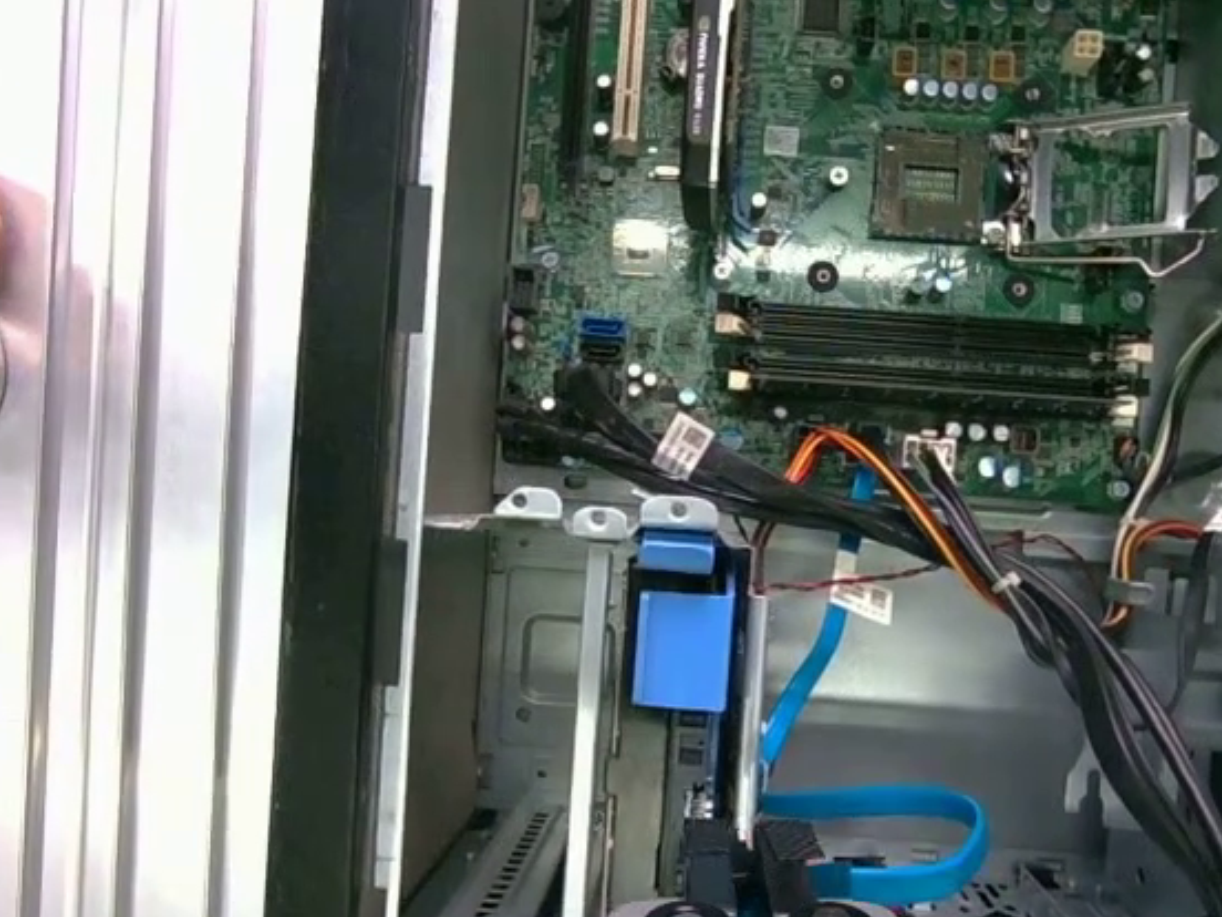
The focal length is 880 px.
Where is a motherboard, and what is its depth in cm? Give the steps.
Pixel: (778, 173)
Edge pixels: (519, 198), (1117, 244)
Apparent size = √((1117 − 519)² + (244 − 198)²) = 600 px
Physical size ≈ 22.5 cm
Depth = focal length × physical size / apparent size = 880 × 22.5 / 600 = 33.0 cm
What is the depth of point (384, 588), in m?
0.19
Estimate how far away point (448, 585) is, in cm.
29.8
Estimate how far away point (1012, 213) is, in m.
0.33
